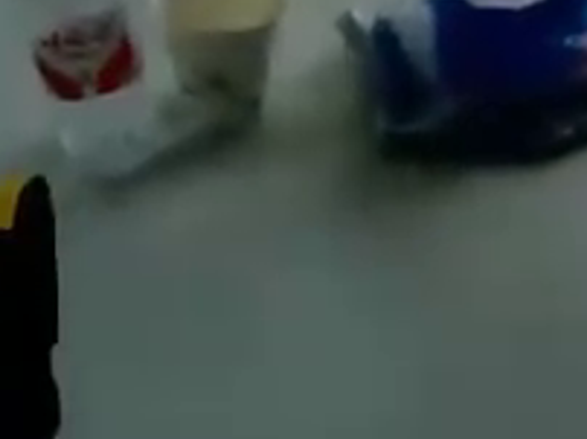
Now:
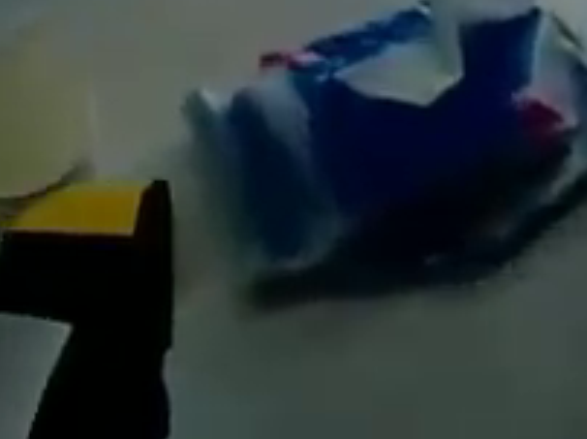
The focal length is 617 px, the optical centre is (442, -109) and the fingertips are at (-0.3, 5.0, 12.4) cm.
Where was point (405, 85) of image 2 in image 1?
[505, 0]
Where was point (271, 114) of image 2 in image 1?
[404, 35]
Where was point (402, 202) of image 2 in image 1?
[494, 98]
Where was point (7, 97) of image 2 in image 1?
out of view
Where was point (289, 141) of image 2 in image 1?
[416, 51]
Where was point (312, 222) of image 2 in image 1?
[427, 103]
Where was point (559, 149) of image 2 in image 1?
out of view
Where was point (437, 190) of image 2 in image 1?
[522, 92]
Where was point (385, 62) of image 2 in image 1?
out of view
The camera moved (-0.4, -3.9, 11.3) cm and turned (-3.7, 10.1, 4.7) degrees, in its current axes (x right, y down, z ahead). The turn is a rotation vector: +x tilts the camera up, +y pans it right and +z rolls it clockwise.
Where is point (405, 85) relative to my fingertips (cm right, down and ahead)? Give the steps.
Match in image 1: (505, 0)
Lens distortion: small
With the camera's turn undone = (505, 0) rotated by (3.7, -10.1, -4.7) degrees = (403, -42)
Disparity in y = -42 - 85 = -127 px
Pixels from centre = -42 - (-109) = 67 px
Depth = (focal length · move down - pixels from centre · move ahead) / disparity = (617 · (-3.9) - 67 · 11.3) / (-127) = (-2406.3 - 757.1) / (-127) = -3163.4 / (-127) = 24.9 cm
Right of the camera ≈ -1.6 cm
Down from the camera ≈ 8.2 cm
From the fingertips = (right, down, depth) - fingertips = (-1.6, 8.2, 24.9) - (-0.3, 5.0, 12.4) = (-1.3, 3.2, 12.5) cm
Is that point where the fingertips would close? no
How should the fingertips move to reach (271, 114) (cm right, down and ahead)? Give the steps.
Match in image 1: (404, 35)
Lens distortion: too large to triangulate
Depth by eye ≈ 26.3 cm
Right of the camera ≈ -7.9 cm
Down from the camera ≈ 10.3 cm
From the fingertips = (right, down, depth) - fingertips = (-7.9, 10.3, 26.3) - (-0.3, 5.0, 12.4) = (-7.6, 5.3, 13.9) cm
Is that point where the fingertips would close? no
